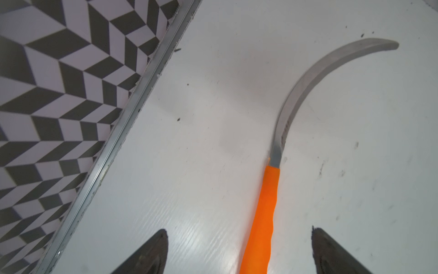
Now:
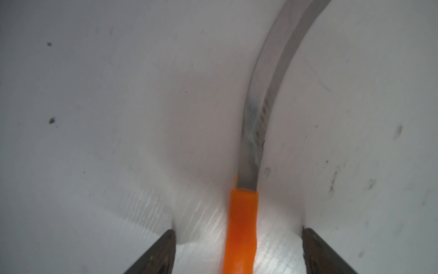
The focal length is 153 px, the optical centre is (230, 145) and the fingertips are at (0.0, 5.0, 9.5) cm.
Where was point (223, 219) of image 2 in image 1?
[257, 184]
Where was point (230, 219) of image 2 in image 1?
[263, 181]
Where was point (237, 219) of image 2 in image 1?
[267, 181]
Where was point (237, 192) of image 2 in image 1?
[268, 167]
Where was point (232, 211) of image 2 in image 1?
[264, 177]
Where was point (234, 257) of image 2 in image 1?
[264, 204]
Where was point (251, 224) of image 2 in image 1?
[275, 185]
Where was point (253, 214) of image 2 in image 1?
[276, 180]
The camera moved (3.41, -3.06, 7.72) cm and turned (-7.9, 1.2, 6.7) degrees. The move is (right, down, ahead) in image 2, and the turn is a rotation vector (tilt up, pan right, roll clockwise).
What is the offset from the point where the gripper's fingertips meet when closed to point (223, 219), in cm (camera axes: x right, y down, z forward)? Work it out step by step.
In image 1: (257, 184)
Lens distortion: small
Without the rotation = (257, 184) rotated by (7.9, -1.2, -6.7) degrees = (256, 159)
Disparity in y = 159 − 219 = -60 px
Pixels from centre = 159 − 145 = 14 px
Depth = (focal length × move down − pixels from centre × move ahead) ÷ disparity = (153 × (-3.06) − 14 × 7.72) ÷ (-60) = (-468.18 − 108.08) ÷ (-60) = -576.26 ÷ (-60) = 9.6 cm
Right of the camera ≈ -0.4 cm
Down from the camera ≈ 4.3 cm
Offset = (right, down, depth) − fingertips = (-0.4, 4.3, 9.6) − (0.0, 5.0, 9.5) = (-0.4, -0.7, 0.1) cm
Would closing now pinch that exact spot? yes
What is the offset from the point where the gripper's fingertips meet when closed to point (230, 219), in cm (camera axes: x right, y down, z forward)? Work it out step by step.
In image 1: (263, 181)
Lens distortion: small
Without the rotation = (263, 181) rotated by (7.9, -1.2, -6.7) degrees = (262, 155)
Disparity in y = 155 − 219 = -64 px
Pixels from centre = 155 − 145 = 10 px
Depth = (focal length × move down − pixels from centre × move ahead) ÷ disparity = (153 × (-3.06) − 10 × 7.72) ÷ (-64) = (-468.18 − 77.2) ÷ (-64) = -545.38 ÷ (-64) = 8.5 cm
Right of the camera ≈ 0.0 cm
Down from the camera ≈ 3.8 cm
Offset = (right, down, depth) − fingertips = (0.0, 3.8, 8.5) − (0.0, 5.0, 9.5) = (0.0, -1.2, -1.0) cm
Would closing now pinch that exact spot? maybe
